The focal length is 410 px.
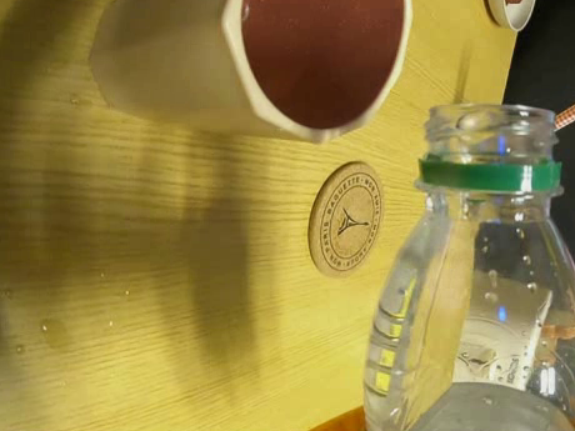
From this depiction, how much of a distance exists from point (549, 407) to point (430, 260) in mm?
50

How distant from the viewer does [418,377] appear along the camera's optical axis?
0.084 m

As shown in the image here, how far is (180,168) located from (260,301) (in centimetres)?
10.7

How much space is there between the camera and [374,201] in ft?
1.071

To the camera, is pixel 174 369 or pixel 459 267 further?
pixel 174 369

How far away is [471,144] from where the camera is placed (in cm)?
8.0

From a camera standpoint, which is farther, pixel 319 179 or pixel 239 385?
pixel 319 179

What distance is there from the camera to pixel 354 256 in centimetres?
31.6

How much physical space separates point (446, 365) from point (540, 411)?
0.088 ft

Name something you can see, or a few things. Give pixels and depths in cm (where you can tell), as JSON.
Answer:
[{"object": "round cork coaster", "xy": [346, 219], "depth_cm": 30.2}, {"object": "clear plastic bottle", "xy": [479, 332]}, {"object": "cream faceted cup", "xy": [258, 25]}, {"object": "wooden table", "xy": [84, 292]}]

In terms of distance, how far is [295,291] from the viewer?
277mm

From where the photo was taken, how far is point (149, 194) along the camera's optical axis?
0.607ft

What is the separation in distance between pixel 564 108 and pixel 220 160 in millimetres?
613

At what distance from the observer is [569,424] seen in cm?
7.0

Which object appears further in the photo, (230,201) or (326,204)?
(326,204)

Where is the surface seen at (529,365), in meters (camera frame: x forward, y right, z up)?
(0.072, 0.049, -0.038)

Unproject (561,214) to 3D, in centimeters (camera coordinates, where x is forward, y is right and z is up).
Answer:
(56.1, 44.3, 0.6)

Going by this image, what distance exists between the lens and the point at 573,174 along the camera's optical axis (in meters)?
0.544
